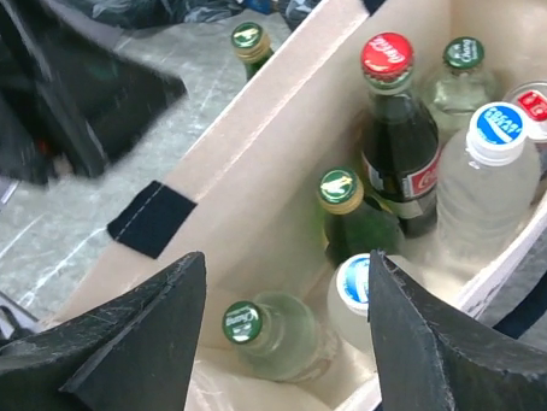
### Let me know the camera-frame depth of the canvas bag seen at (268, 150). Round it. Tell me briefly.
I'd estimate 28 centimeters.

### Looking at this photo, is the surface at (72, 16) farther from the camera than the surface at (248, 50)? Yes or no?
Yes

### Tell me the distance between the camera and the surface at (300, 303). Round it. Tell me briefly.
Close to 35 centimeters.

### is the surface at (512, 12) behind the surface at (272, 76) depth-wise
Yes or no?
Yes

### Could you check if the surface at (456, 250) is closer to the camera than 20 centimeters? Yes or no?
No

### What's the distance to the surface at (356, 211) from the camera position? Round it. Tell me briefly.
The surface at (356, 211) sits about 31 centimeters away.

